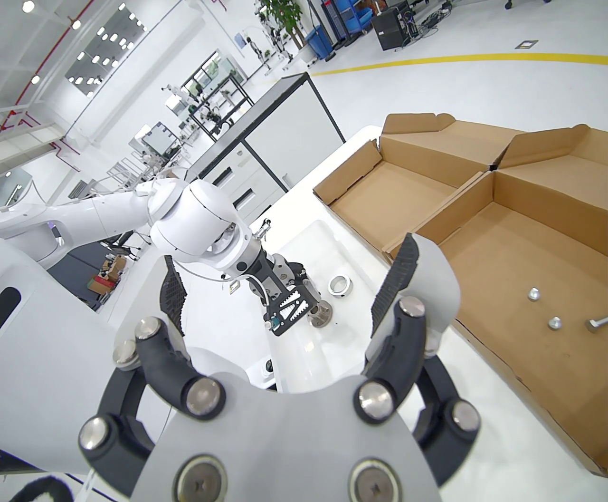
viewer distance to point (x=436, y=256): 83 millimetres
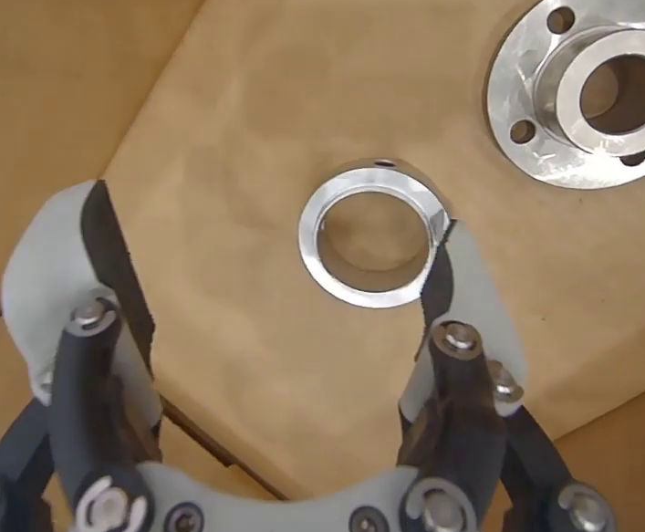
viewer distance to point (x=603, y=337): 156 millimetres
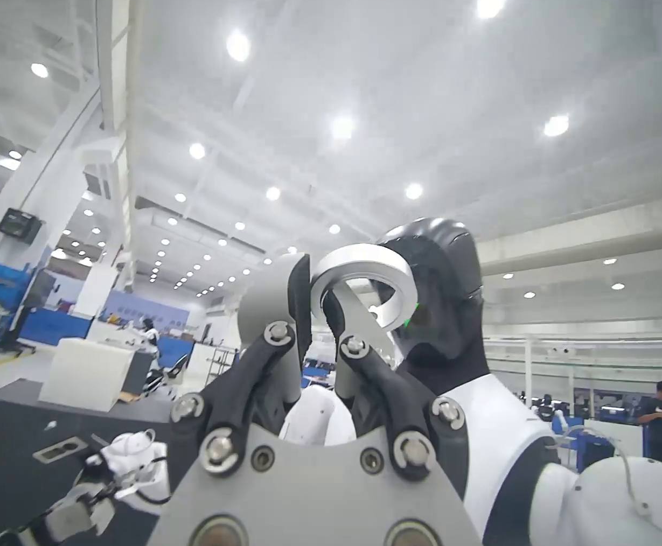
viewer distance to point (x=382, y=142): 4680 millimetres
